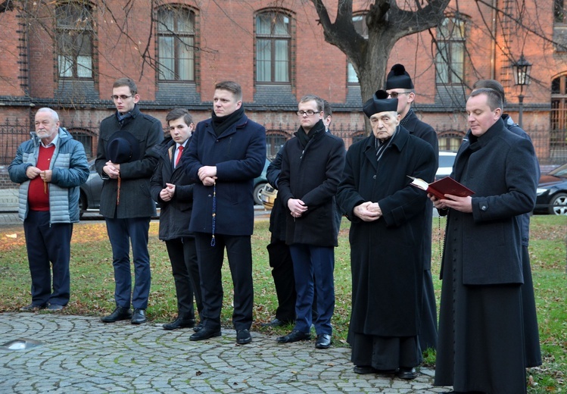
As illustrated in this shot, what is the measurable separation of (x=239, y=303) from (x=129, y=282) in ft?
4.91

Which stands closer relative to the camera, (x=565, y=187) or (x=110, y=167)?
(x=110, y=167)

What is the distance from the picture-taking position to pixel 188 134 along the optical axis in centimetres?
751

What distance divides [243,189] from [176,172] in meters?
0.82

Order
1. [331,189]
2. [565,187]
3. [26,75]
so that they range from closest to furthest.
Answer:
[331,189] → [565,187] → [26,75]

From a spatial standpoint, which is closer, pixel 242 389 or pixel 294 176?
pixel 242 389

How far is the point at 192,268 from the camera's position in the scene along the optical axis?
7367 mm

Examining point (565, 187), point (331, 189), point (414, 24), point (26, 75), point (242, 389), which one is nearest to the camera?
point (242, 389)

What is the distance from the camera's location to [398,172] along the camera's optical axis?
5.82 meters

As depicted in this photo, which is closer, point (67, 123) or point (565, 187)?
point (565, 187)

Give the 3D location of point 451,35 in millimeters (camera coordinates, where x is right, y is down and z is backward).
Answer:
(3737, -3594, -16734)

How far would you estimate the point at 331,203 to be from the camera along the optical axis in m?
6.89

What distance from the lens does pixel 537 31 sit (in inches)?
687

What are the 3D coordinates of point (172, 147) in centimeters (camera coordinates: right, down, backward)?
(-112, -50, -757)

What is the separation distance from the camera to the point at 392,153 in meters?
5.86

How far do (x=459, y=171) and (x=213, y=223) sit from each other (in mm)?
2400

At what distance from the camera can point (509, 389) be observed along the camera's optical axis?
4.92 m

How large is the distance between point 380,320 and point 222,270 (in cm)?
584

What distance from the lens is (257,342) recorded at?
691 cm

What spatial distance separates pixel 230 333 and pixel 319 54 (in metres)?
24.6

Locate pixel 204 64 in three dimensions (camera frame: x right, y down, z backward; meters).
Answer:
(-3.09, -5.19, -29.56)

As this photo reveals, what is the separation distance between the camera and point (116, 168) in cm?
770

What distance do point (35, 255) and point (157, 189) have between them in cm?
203
